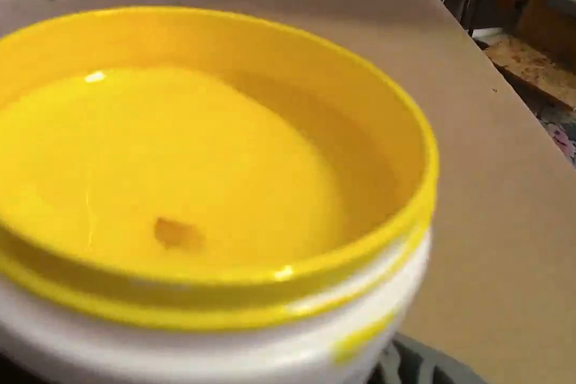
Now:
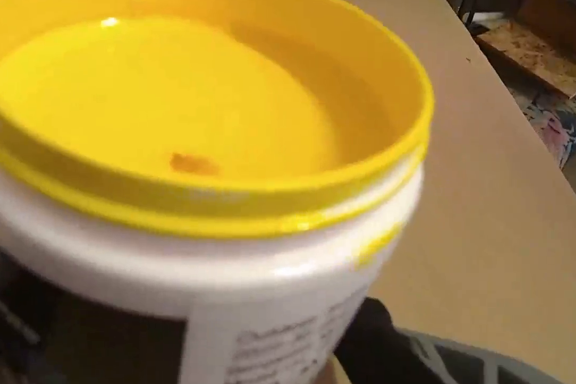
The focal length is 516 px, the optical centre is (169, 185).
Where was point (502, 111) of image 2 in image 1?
[536, 144]
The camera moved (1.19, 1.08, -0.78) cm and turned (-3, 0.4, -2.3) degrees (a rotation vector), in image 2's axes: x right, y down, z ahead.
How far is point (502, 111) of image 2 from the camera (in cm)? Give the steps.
Match in image 1: (536, 144)
Lens distortion: too large to triangulate
Depth ≈ 23.2 cm
